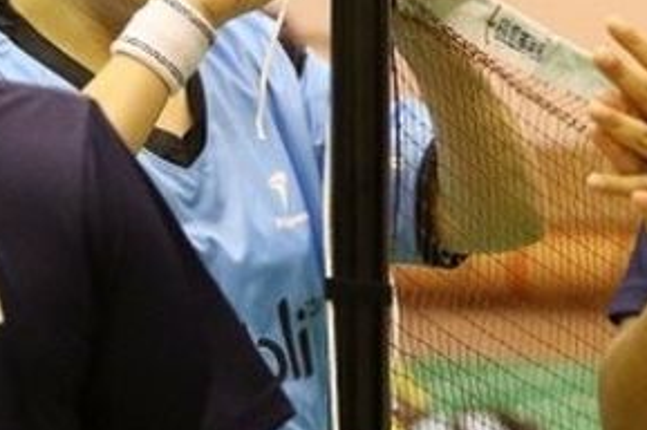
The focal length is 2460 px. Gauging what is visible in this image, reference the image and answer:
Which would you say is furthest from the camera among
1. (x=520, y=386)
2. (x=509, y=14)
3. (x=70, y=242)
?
(x=520, y=386)

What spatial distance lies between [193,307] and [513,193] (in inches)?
29.3

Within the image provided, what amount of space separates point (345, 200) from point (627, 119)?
0.38 metres

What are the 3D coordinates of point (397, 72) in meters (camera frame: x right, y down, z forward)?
(0.07, -0.14, 2.37)

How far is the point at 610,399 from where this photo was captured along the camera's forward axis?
2101 mm

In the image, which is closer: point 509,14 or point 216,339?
point 216,339

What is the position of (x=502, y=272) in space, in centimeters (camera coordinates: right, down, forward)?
(20, 6, 274)

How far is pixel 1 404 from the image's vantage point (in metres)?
1.65

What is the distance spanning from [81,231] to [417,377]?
0.96 meters

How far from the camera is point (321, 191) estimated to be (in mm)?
2370

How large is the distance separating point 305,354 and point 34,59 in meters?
0.37

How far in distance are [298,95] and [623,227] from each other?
0.36 m

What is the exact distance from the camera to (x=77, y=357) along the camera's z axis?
1665mm

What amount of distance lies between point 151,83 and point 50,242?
0.43 metres

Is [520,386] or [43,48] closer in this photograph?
[43,48]

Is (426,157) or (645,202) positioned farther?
(426,157)

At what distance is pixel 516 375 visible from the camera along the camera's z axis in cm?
273

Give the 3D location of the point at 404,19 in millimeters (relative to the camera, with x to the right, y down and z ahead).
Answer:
(75, -183, 2301)

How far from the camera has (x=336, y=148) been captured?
2.19 metres

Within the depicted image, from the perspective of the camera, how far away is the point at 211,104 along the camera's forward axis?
7.67 feet

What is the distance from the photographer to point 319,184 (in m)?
2.38

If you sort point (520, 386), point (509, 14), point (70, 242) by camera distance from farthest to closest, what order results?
1. point (520, 386)
2. point (509, 14)
3. point (70, 242)

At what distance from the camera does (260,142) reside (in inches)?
92.4
